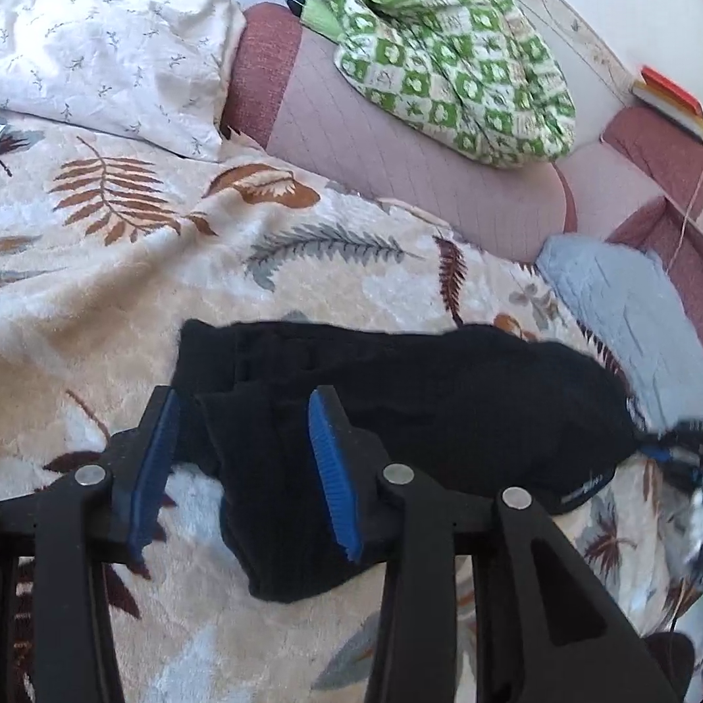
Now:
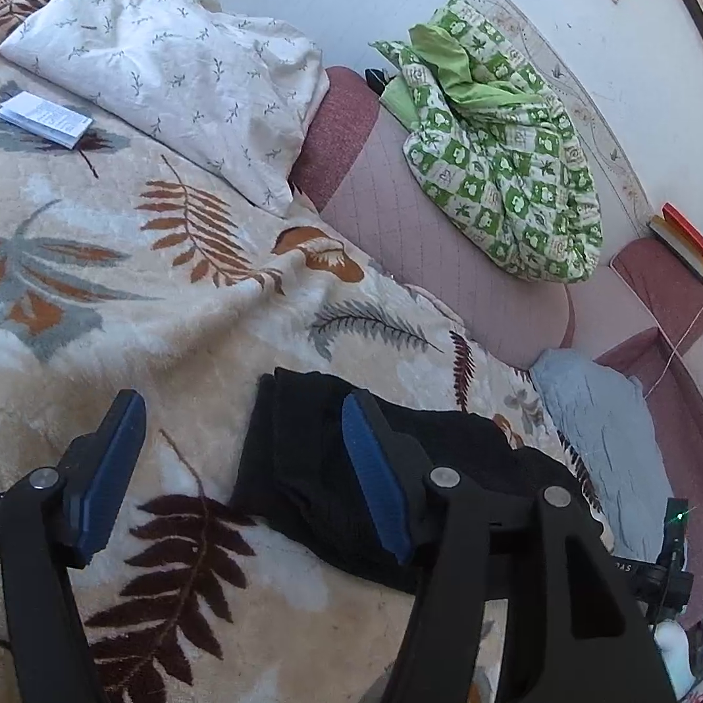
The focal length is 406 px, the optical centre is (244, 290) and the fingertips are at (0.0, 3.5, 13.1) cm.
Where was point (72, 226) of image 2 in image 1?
out of view
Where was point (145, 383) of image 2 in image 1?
[40, 348]
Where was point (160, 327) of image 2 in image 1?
[51, 293]
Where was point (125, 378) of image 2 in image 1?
[14, 346]
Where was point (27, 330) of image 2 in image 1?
out of view
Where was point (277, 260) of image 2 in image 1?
[202, 203]
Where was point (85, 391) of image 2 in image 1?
out of view
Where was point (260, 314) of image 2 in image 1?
[186, 258]
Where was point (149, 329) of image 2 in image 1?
[38, 297]
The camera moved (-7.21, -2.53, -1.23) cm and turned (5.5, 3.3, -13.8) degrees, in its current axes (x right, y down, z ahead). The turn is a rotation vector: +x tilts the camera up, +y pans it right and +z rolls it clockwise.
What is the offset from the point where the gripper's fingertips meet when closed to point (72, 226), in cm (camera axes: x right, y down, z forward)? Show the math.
Match in image 1: out of view, so can't triangulate
Depth ~ 25.8 cm
Right of the camera ~ -11.8 cm
Down from the camera ~ -4.4 cm
Offset = (right, down, depth) - fingertips = (-11.8, -4.4, 25.8) - (0.0, 3.5, 13.1) = (-11.8, -7.9, 12.7) cm
Between the fingers? no
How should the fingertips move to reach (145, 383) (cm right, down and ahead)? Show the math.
Match in image 1: (40, 348)
Lens distortion: too large to triangulate
Depth ~ 19.0 cm
Right of the camera ~ -4.9 cm
Down from the camera ~ 4.5 cm
Offset = (right, down, depth) - fingertips = (-4.9, 4.5, 19.0) - (0.0, 3.5, 13.1) = (-4.9, 1.0, 5.9) cm
Between the fingers? no
